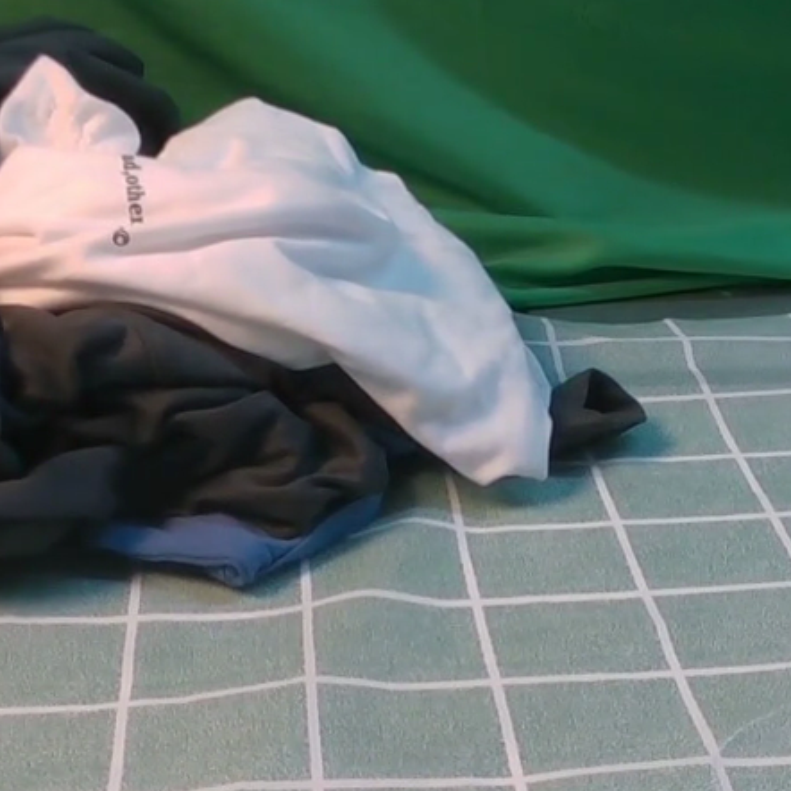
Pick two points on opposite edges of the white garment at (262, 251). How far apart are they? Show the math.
Actual size ≈ 16.1 cm
Edges: (0, 154), (526, 350)
Size in pixels = √((526 - 0)² + (350 - 154)²) = 561 px
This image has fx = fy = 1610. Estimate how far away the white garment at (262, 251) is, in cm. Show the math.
Distance = focal length · actual size / size in pixels = 1610 · 16.1 / 561 = 46.2 cm
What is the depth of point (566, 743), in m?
0.39
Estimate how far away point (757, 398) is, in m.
0.54
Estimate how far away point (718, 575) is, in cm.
45.2
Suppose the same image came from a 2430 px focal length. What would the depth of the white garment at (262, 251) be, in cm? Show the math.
Distance = focal length · actual size / size in pixels = 2430 · 16.1 / 561 = 69.7 cm
